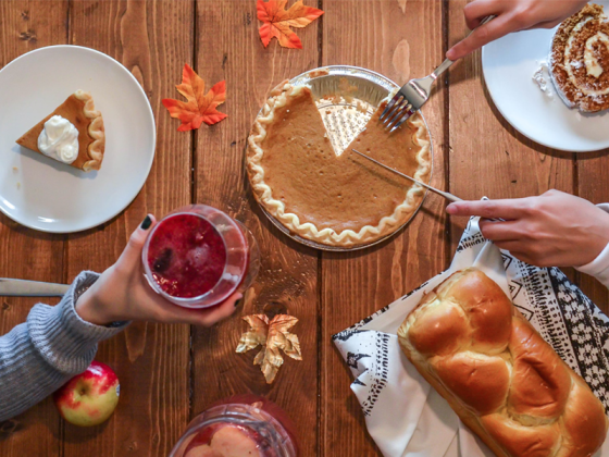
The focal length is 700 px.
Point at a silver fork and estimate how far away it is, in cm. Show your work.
Pixel: (414, 95)
Endpoints: (385, 127), (492, 15)
Apparent size = sqrt((492 - 385)^2 + (127 - 15)^2) = 155 px
Physical size: about 18.9 cm
Depth = focal length * physical size / apparent size = 700 * 18.9 / 155 = 85.4 cm
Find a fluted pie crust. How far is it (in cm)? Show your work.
Pixel: (330, 175)
Endpoints: (249, 145), (421, 199)
Apparent size = sqrt((421 - 249)^2 + (199 - 145)^2) = 180 px
Physical size: about 22.3 cm
Depth = focal length * physical size / apparent size = 700 * 22.3 / 180 = 86.7 cm
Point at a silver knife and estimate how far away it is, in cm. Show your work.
Pixel: (422, 184)
Endpoints: (351, 149), (505, 221)
Apparent size = sqrt((505 - 351)^2 + (221 - 149)^2) = 170 px
Physical size: about 20.3 cm
Depth = focal length * physical size / apparent size = 700 * 20.3 / 170 = 83.6 cm
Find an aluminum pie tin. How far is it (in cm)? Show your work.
Pixel: (346, 124)
Endpoints: (335, 250), (348, 65)
Apparent size = sqrt((348 - 335)^2 + (250 - 65)^2) = 185 px
Physical size: about 23.4 cm
Depth = focal length * physical size / apparent size = 700 * 23.4 / 185 = 88.5 cm
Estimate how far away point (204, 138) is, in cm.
88.1
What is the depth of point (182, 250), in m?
0.71
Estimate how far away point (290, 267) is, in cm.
87.0
